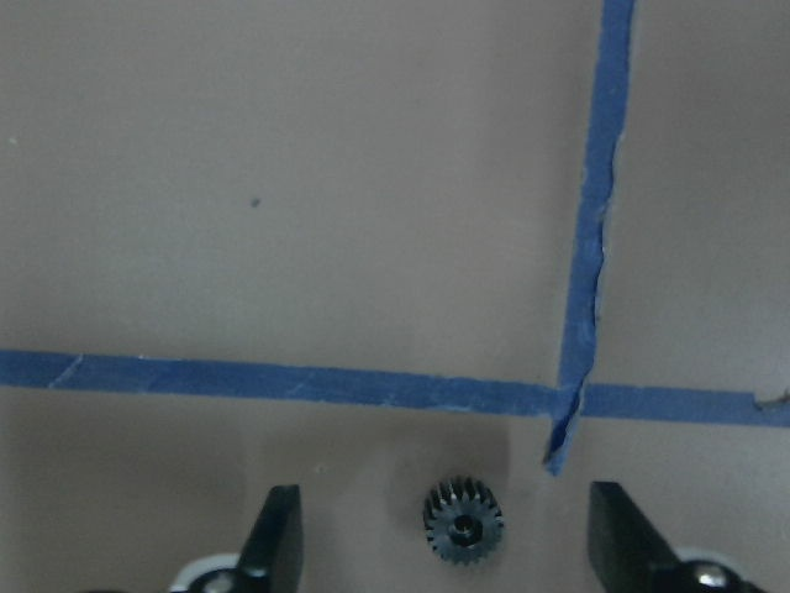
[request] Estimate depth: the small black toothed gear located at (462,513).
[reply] 0.159 m.
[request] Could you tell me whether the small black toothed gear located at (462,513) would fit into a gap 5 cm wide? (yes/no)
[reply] Yes.
